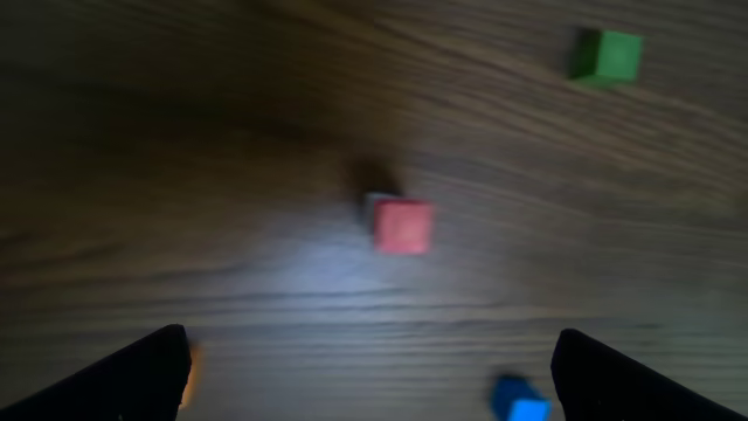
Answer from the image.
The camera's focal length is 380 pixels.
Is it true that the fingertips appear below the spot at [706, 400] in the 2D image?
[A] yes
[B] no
[B]
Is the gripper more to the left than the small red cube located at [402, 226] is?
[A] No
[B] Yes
[B]
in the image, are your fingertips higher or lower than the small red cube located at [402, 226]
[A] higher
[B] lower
[B]
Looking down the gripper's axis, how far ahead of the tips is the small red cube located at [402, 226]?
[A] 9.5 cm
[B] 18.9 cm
[A]
